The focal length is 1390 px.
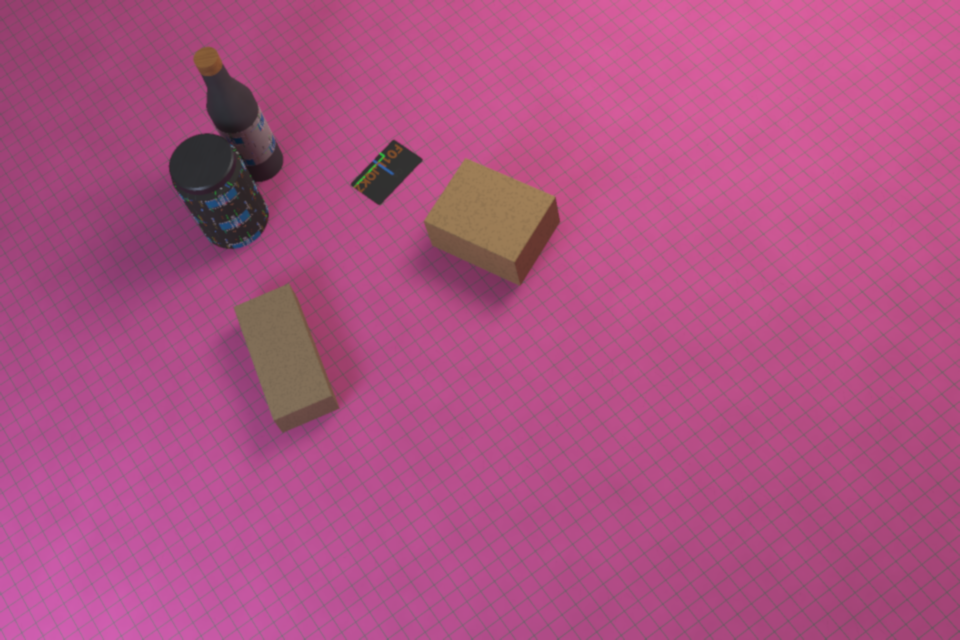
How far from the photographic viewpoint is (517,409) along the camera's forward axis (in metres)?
1.627

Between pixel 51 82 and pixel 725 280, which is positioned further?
pixel 51 82

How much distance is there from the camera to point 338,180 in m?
1.804

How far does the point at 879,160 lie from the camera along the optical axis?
170.1cm

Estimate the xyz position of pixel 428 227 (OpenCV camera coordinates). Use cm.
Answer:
(-6.3, -11.3, 169.4)

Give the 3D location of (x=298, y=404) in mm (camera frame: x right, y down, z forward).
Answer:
(-212, 99, 1625)

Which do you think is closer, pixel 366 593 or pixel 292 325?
pixel 366 593

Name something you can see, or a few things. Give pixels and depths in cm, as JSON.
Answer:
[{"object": "box", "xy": [492, 221], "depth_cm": 167.1}, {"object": "bottle", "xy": [238, 117], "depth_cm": 169.5}]

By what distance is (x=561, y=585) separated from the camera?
152.8 cm

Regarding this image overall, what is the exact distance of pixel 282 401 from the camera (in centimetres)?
163.0

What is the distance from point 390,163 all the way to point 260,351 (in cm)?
31.4

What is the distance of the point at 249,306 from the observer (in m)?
1.693

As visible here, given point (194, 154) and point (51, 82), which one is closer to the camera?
point (194, 154)

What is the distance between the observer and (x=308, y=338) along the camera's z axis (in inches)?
65.41

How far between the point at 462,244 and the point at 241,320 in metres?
0.283

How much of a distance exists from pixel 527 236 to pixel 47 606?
0.704 metres

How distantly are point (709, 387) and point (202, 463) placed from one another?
0.604 metres

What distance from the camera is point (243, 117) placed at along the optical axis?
1.699m
